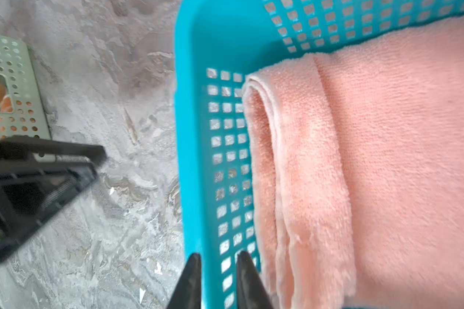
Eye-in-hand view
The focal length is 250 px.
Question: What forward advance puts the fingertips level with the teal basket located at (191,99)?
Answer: Approximately 8cm.

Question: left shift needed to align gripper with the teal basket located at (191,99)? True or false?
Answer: True.

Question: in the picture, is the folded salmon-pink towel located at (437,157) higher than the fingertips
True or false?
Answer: True.

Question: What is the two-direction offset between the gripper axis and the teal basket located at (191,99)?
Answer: Left: 1cm, up: 3cm.

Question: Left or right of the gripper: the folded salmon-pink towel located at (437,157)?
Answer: Right.

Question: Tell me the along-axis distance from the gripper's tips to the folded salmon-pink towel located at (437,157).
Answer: Approximately 7cm.

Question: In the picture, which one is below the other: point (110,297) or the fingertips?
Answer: Point (110,297).

